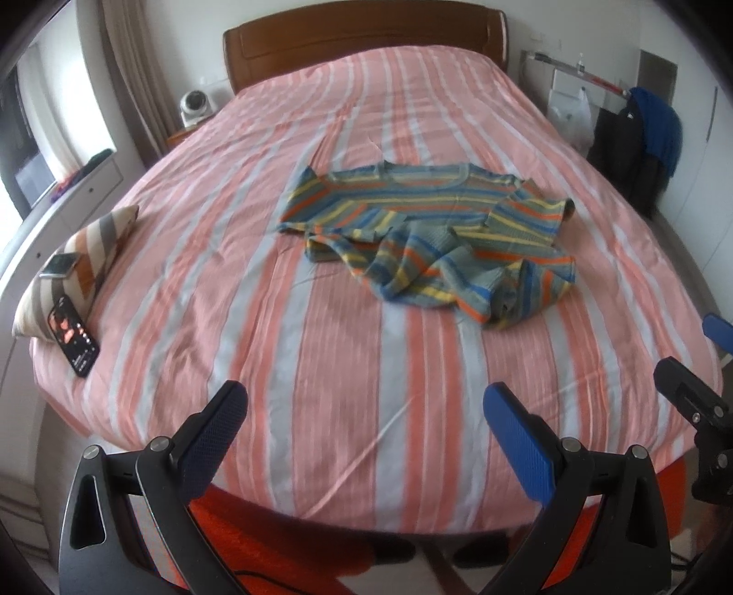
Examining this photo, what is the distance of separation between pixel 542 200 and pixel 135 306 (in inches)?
27.45

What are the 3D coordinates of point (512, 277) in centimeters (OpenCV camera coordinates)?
(17.7, -3.1, 30.1)

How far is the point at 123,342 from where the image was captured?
1.011 ft

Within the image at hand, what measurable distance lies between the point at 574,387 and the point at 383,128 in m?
0.731

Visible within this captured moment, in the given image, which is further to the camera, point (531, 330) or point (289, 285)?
point (289, 285)

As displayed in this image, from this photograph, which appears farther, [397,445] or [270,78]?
[270,78]

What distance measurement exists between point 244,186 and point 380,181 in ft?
0.911

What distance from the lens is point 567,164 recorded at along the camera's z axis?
490mm

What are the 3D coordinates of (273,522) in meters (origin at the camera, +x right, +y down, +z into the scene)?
(-0.097, 0.240, 0.229)

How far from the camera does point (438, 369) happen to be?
264 millimetres

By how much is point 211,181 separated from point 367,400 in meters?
0.614

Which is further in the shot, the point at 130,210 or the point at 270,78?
the point at 270,78

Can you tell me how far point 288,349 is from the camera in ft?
0.956

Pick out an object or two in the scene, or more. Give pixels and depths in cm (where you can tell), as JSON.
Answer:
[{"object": "small striped knit shirt", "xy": [425, 233], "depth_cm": 32.2}, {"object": "wooden headboard", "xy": [366, 41]}, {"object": "phone", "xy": [76, 333]}, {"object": "bed", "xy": [320, 347], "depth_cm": 28.9}, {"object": "striped pillow", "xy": [77, 261]}]

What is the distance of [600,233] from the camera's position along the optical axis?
1.205ft

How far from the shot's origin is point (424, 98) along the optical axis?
2.894ft

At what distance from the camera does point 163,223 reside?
1.589 feet

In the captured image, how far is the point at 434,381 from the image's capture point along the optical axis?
0.846 feet
